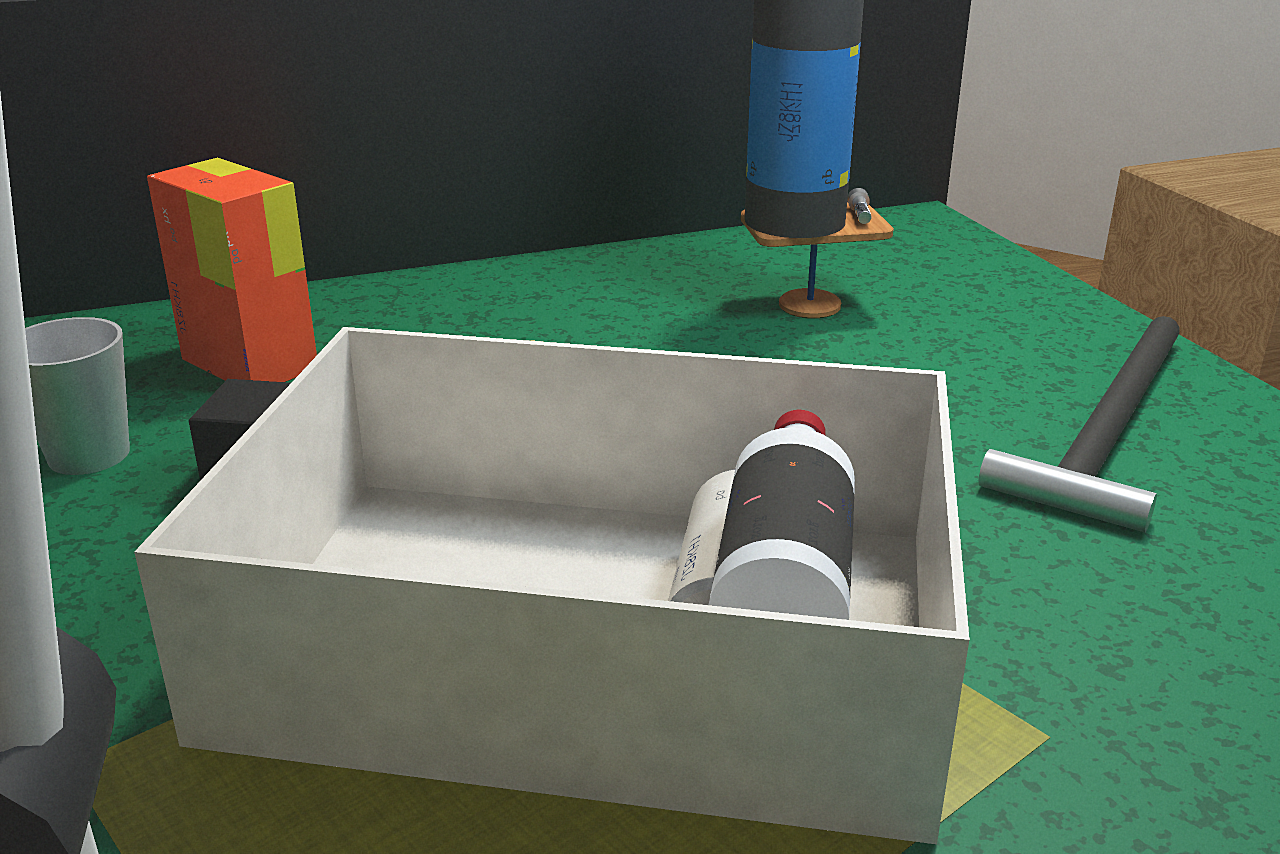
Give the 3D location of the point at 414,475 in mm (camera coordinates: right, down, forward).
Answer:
(-153, 33, 850)

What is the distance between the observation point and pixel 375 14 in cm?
110.8

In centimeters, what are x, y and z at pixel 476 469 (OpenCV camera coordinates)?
(-10.9, 2.8, 83.9)

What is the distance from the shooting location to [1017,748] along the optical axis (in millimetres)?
642

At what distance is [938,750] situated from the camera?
1.834 feet

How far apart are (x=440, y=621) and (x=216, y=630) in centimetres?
11.5

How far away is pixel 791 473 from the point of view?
2.076ft

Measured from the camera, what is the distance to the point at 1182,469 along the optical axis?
0.889m

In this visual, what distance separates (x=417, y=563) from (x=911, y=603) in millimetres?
302

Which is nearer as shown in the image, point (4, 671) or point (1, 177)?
point (1, 177)

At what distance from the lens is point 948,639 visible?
53.0cm

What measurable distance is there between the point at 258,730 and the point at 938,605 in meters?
0.344

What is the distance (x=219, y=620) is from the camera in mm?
596

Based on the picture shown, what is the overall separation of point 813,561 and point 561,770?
6.29 inches

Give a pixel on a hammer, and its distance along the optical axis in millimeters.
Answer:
(1092,448), 865 millimeters

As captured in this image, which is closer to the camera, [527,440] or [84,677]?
[84,677]

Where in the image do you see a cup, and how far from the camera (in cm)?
(79, 393), 84.7 cm

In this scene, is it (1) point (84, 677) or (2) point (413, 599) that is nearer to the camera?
(1) point (84, 677)

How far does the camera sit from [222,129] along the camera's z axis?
1.107 meters
